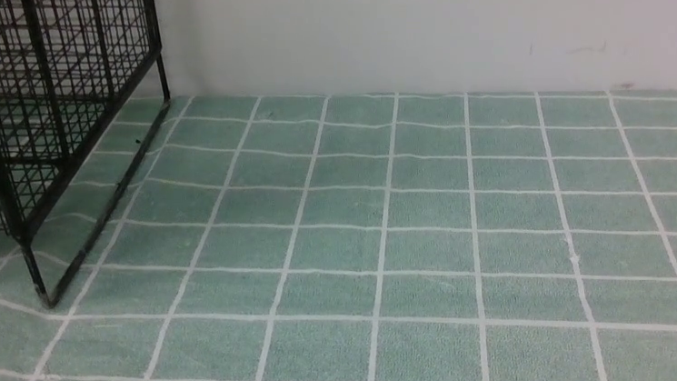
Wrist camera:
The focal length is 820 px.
point (x=502, y=252) distance from viewpoint: 41.9 cm
estimated 3D distance, point (x=502, y=252) to point (x=532, y=336): 6.6 cm
true distance point (x=39, y=179) to point (x=221, y=176): 10.2 cm
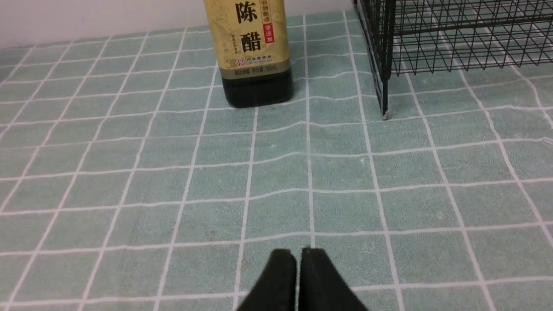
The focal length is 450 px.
point (x=423, y=129) distance from viewpoint: 35.5 cm
estimated 3D distance, point (x=63, y=294) to point (x=169, y=135): 15.8 cm
true distance point (x=163, y=0) to point (x=508, y=267): 47.0 cm
